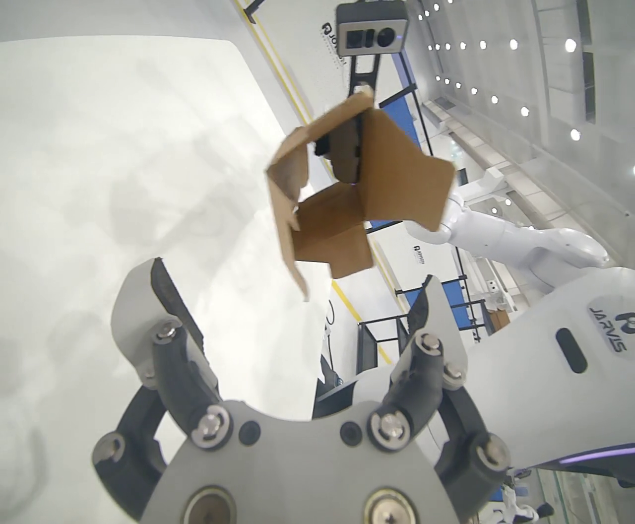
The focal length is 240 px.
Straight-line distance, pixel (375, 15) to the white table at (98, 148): 11 in.
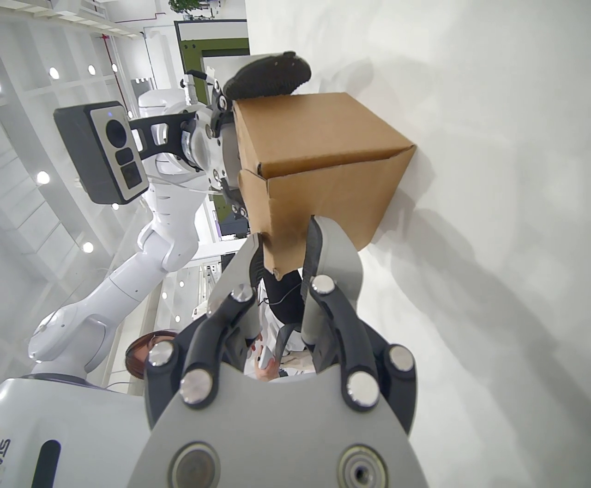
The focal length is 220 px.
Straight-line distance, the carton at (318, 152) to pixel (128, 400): 19 in.
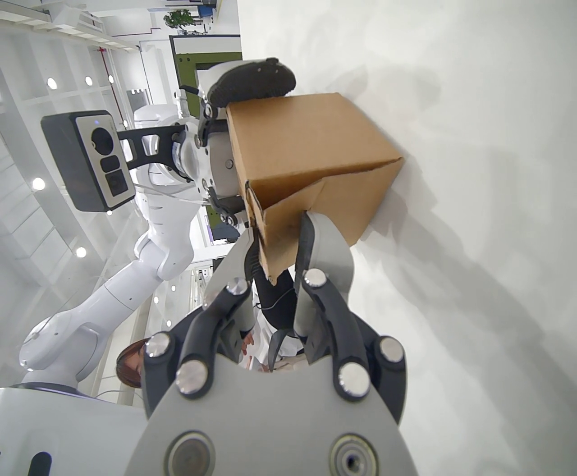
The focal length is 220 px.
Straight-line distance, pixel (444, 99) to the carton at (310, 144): 2 in.
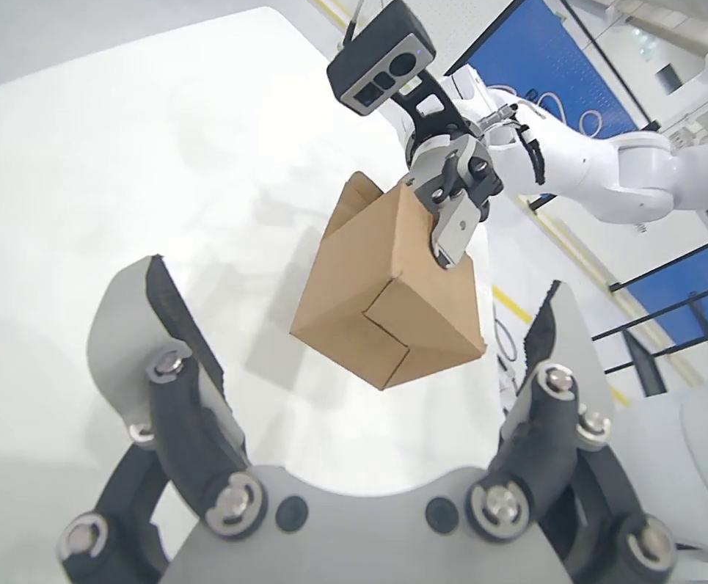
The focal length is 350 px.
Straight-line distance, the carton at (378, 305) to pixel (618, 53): 246 in.
